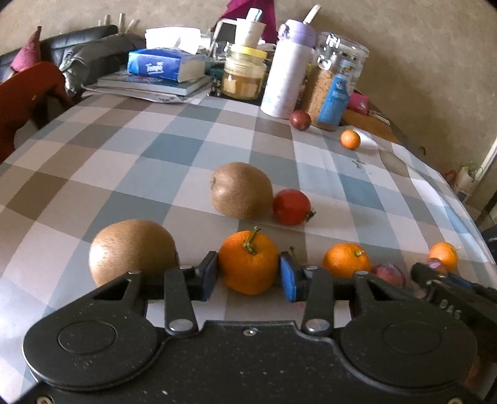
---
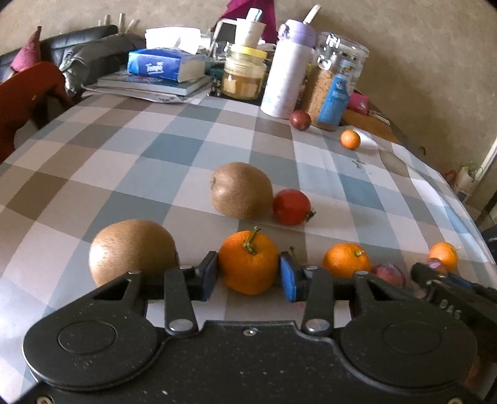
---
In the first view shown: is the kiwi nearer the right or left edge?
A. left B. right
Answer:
A
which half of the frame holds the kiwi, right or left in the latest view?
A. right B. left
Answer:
B
